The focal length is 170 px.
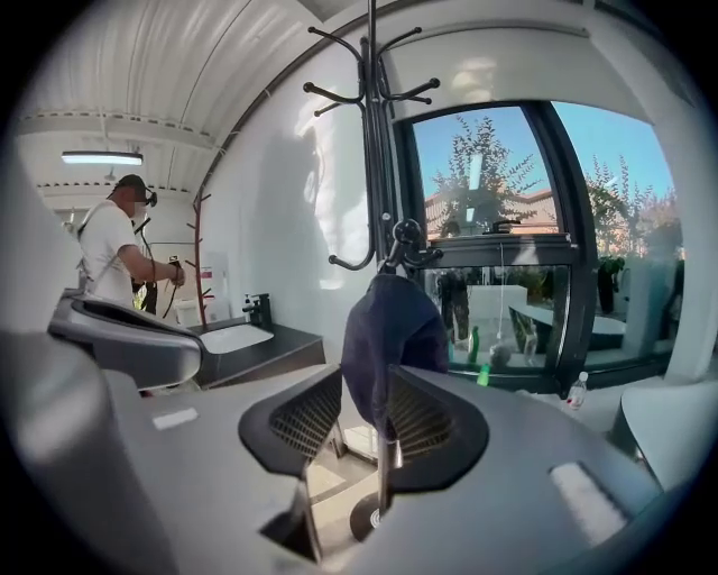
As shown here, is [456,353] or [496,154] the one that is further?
[456,353]

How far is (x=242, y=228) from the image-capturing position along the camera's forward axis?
1.060 meters

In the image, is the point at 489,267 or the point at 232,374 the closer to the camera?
the point at 232,374

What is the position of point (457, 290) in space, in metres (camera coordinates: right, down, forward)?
(0.454, 0.028, 0.738)

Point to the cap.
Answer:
(131, 182)

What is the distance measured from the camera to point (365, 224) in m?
0.549

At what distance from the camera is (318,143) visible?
64.1 cm

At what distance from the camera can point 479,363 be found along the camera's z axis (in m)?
0.704

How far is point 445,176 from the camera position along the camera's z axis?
0.641 m

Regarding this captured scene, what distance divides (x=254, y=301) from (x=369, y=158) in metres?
0.924

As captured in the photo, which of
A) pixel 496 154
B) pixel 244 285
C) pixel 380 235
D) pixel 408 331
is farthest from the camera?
pixel 244 285

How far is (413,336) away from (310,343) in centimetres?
58.3

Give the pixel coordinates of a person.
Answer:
(111,253)

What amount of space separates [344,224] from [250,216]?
0.832 m

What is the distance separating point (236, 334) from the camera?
71.6 centimetres

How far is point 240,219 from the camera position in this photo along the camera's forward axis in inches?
42.66

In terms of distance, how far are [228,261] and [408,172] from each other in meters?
1.532

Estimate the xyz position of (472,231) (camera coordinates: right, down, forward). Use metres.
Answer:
(0.467, -0.220, 0.618)

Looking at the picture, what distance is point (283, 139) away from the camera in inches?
30.92
